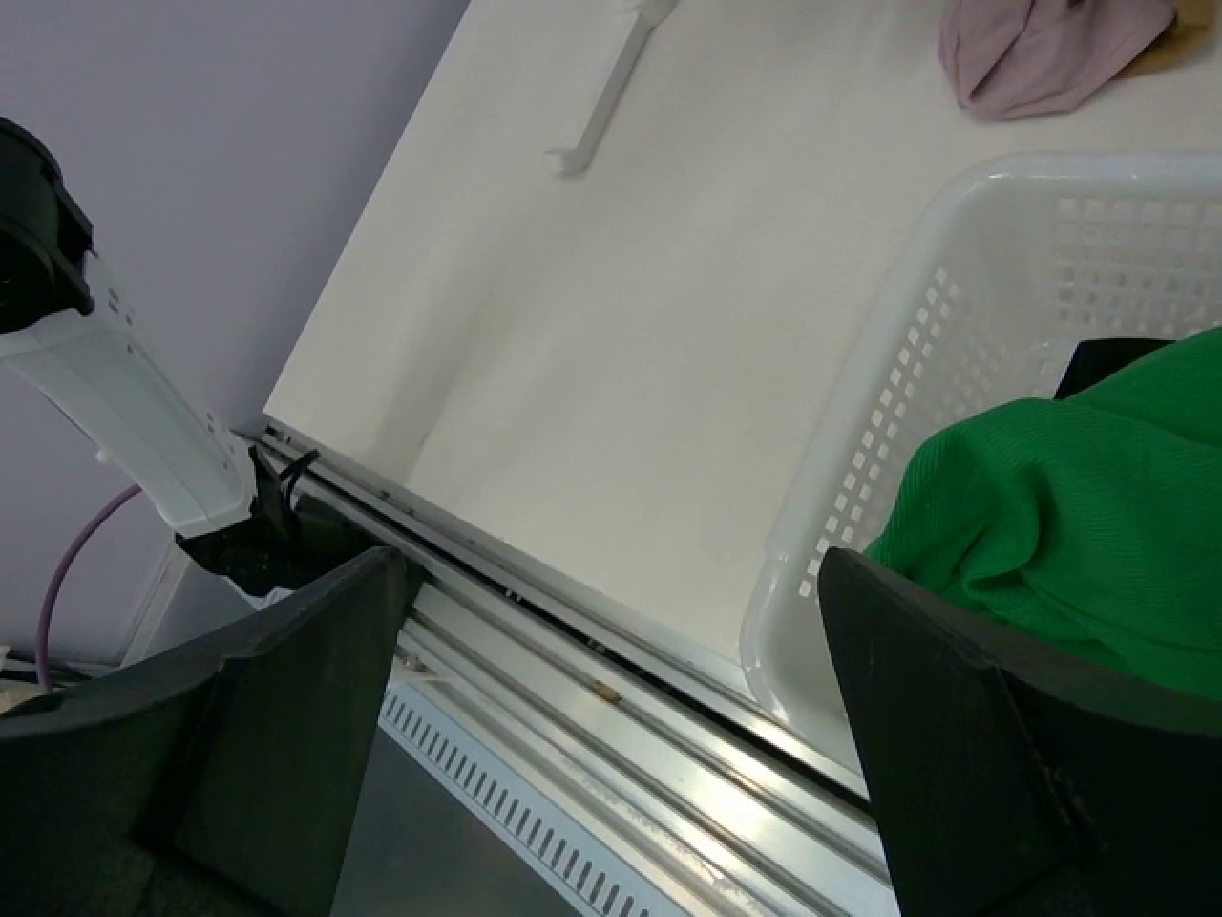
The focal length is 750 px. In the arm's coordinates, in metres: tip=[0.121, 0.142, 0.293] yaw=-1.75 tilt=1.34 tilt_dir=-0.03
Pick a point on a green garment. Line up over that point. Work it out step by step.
Green garment: pixel (1070, 518)
Spot straight below the gripper: (941, 701)
Gap right in the image ≈ 0.076 m
Gap up in the image ≈ 0.033 m
Image right, in the arm's axes = (cos(yaw), sin(yaw)) = (cos(-1.75), sin(-1.75)) = (-0.178, -0.984)
Image up, in the arm's axes = (-sin(yaw), cos(yaw)) = (0.984, -0.178)
Move = gap right × image right + gap up × image up = 0.076 × (-0.178, -0.984) + 0.033 × (0.984, -0.178) = (0.019, -0.081) m
Target = tip + move = (0.121, 0.142) + (0.019, -0.081) = (0.140, 0.061) m
Length of the move = √(0.019² + (-0.081)²) = 0.083 m
Lined up already (within 0.02 m)? 0.083 ≥ 0.02, so no
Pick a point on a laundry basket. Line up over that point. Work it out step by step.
Laundry basket: pixel (898, 383)
Spot straight below the gripper: (941, 701)
Gap right in the image ≈ 0.024 m (measured parallel to the ground, though from here the point appears left of the landing spot)
Gap up in the image ≈ 0.127 m
Image right, in the arm's axes = (cos(yaw), sin(yaw)) = (cos(-1.75), sin(-1.75)) = (-0.178, -0.984)
Image up, in the arm's axes = (-sin(yaw), cos(yaw)) = (0.984, -0.178)
Move = gap right × image right + gap up × image up = 0.024 × (-0.178, -0.984) + 0.127 × (0.984, -0.178) = (0.121, -0.046) m
Target = tip + move = (0.121, 0.142) + (0.121, -0.046) = (0.242, 0.096) m
Length of the move = √(0.121² + (-0.046)²) = 0.129 m
Lined up already (within 0.02 m)? 0.129 ≥ 0.02, so no
